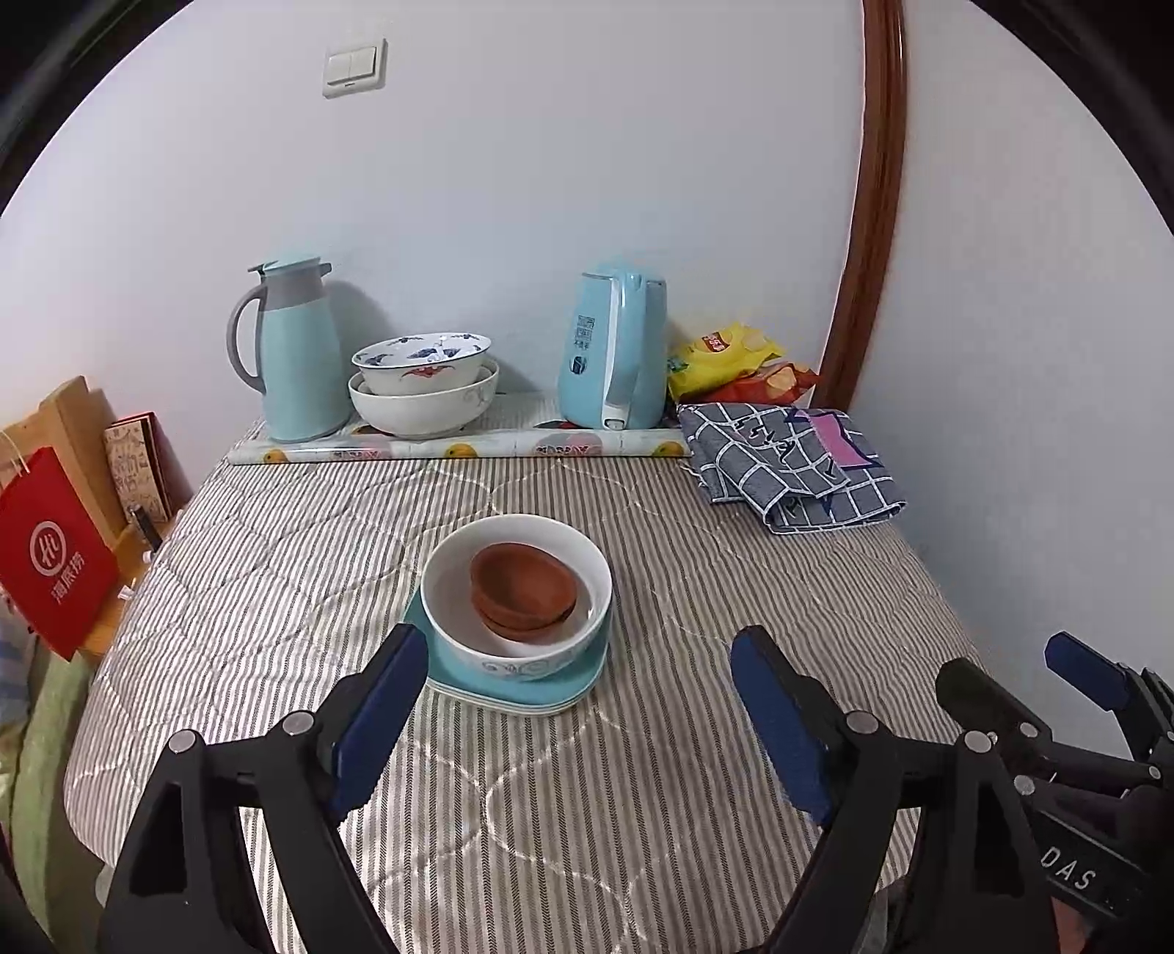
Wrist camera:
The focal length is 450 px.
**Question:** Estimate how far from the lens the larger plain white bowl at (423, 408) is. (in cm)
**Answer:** 46.6

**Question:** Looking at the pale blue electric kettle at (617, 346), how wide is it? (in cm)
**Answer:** 13.1

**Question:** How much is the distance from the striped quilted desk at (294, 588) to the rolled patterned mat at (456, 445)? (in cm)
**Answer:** 24.2

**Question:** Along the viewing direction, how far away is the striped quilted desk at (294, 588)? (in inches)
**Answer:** 13.5

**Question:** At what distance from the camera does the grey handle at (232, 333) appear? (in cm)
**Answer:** 39.7

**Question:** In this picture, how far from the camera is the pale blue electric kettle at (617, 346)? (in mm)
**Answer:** 451

